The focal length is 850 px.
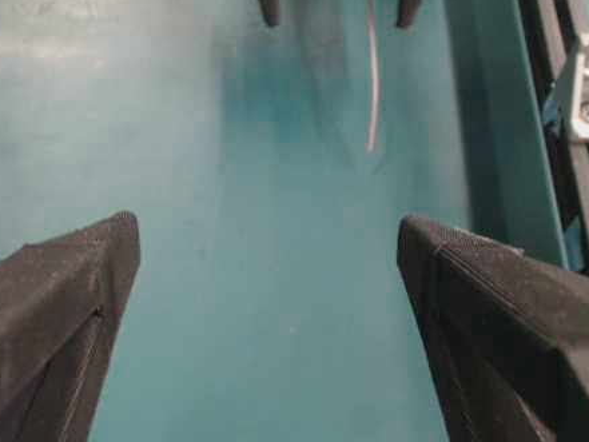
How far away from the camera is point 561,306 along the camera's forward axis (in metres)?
0.107

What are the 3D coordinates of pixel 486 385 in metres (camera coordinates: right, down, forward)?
(0.030, 0.025, 0.134)

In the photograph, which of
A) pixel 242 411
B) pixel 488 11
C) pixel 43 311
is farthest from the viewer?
pixel 488 11

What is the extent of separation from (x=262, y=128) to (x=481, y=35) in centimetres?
11.4

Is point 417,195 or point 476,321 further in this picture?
point 417,195

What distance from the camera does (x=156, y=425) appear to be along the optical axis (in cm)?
27.1

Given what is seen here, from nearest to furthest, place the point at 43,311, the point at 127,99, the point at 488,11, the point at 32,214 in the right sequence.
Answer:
the point at 43,311, the point at 32,214, the point at 127,99, the point at 488,11

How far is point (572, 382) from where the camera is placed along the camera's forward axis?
9.0 cm

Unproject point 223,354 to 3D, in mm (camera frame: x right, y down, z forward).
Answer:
(-24, 45, 286)

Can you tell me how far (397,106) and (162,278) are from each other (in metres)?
0.125

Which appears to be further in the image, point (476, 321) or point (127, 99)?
point (127, 99)

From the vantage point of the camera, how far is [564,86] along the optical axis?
31.1cm

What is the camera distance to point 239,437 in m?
0.271

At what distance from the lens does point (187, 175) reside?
1.071 feet

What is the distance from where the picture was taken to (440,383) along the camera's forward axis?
14.0 centimetres

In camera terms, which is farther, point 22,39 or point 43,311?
point 22,39

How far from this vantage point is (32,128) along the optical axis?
1.091ft

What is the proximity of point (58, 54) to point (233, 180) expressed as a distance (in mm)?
100

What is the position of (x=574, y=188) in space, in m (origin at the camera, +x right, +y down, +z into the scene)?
(0.095, -0.011, 0.295)

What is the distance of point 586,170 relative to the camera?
298 mm

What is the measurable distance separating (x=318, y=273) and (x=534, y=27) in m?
0.140

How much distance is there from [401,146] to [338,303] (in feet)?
0.255

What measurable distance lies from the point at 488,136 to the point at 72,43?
18.0cm
